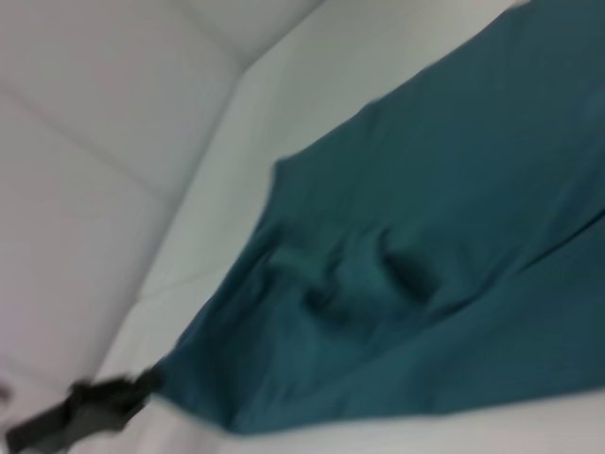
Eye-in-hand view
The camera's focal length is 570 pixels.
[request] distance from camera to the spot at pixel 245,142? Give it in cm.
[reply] 103.6 cm.
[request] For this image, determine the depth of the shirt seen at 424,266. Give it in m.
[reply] 0.456 m.
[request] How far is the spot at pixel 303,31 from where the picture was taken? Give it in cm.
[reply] 113.0 cm.
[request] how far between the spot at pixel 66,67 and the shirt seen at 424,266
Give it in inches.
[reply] 34.2 in.
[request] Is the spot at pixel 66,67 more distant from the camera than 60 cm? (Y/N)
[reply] Y.
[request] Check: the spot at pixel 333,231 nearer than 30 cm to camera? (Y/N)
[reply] N.
